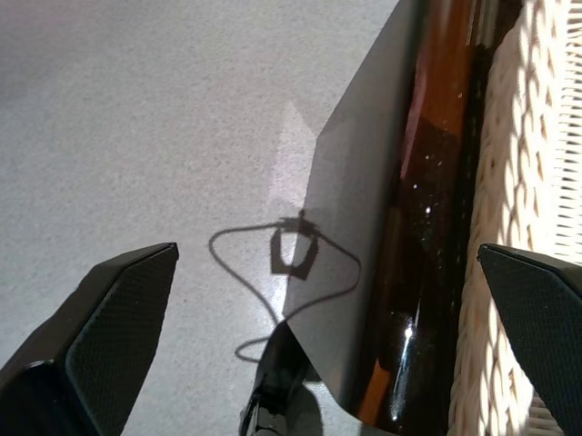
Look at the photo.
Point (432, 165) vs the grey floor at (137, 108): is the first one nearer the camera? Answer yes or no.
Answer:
yes
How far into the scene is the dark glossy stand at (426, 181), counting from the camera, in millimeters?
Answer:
192 mm
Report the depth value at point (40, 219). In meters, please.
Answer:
0.549 m
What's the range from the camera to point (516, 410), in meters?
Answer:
0.127 m
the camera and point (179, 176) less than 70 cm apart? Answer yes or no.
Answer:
yes
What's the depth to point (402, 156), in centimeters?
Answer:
20.4 cm
